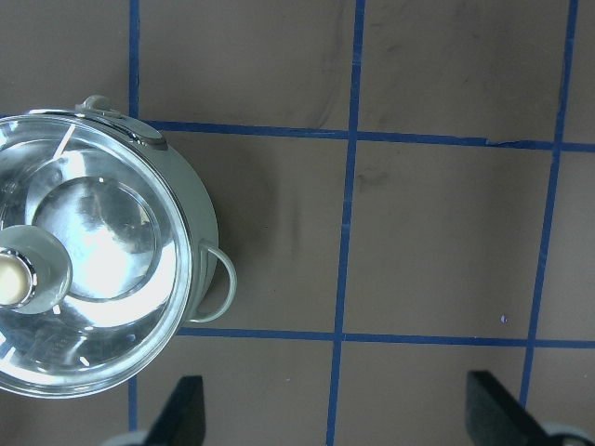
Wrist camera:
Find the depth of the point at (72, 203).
That's 16.3 inches.
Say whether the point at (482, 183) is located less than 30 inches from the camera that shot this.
Yes.
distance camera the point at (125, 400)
I'd estimate 20.5 inches.
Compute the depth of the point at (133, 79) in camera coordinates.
The depth is 18.4 inches.
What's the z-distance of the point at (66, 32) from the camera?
The depth is 18.0 inches.
